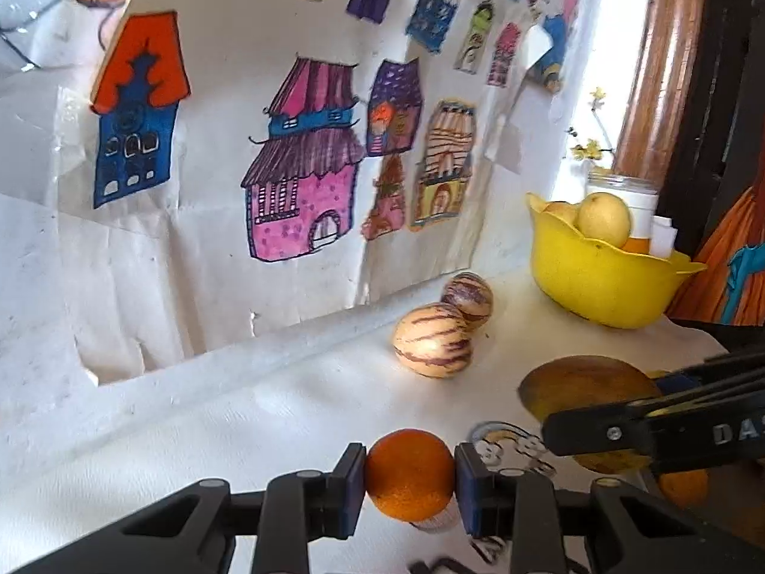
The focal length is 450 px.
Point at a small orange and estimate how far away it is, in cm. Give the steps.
Position in the image: (409, 475)
Edges: (409, 428), (409, 521)
Size in the image = 521 - 428 = 93 px
Actual size ≈ 3.1 cm
Distance from the camera = focal length * actual size / size in the image = 450 * 3.1 / 93 = 15.0 cm
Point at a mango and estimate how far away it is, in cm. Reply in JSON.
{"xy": [585, 387], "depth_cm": 17.7}
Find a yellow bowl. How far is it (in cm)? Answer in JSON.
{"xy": [603, 284], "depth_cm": 41.0}
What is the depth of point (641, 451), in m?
0.123
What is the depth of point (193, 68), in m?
0.143
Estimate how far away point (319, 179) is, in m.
0.233
